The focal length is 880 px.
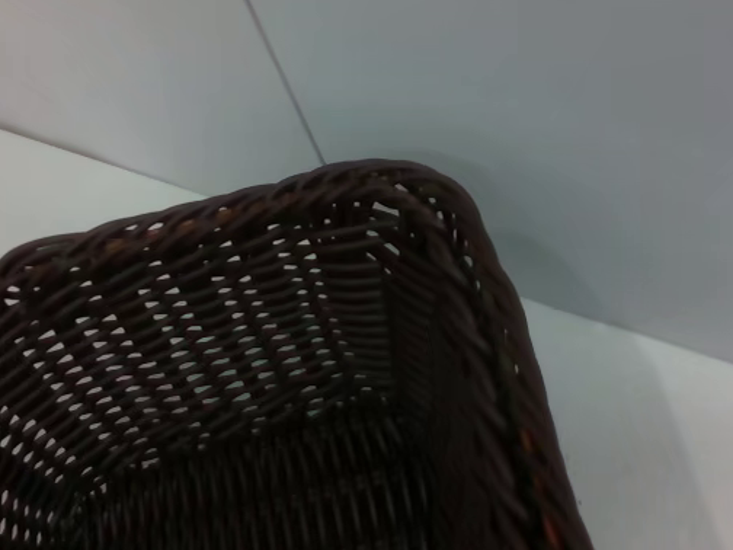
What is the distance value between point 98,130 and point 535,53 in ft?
0.945

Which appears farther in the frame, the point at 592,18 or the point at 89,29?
the point at 89,29

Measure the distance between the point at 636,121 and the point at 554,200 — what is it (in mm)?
54

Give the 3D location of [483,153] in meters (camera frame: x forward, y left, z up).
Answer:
(0.285, -0.038, 0.039)

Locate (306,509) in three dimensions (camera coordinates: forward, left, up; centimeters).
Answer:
(32.8, 2.3, -8.8)

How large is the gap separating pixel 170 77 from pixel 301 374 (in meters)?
0.132

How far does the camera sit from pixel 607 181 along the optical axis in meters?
0.263

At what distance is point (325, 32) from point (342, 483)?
0.164 meters

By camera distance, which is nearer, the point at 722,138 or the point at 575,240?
the point at 722,138

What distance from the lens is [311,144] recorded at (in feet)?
1.118

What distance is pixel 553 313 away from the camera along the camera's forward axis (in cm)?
35.1

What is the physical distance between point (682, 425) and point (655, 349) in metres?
0.031

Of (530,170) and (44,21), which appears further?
(44,21)

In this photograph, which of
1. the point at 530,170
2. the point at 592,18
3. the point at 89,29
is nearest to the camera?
the point at 592,18

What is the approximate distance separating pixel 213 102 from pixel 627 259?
0.572ft

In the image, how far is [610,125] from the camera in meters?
0.243

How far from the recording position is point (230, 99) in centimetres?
34.8

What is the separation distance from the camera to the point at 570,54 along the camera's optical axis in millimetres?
228

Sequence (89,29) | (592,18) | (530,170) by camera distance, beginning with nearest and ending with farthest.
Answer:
(592,18)
(530,170)
(89,29)

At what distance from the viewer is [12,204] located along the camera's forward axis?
50.1 cm

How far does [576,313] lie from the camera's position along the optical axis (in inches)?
13.55

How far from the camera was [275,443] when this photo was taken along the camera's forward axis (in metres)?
0.354

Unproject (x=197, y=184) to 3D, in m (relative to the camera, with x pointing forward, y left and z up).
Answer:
(0.444, 0.086, 0.046)
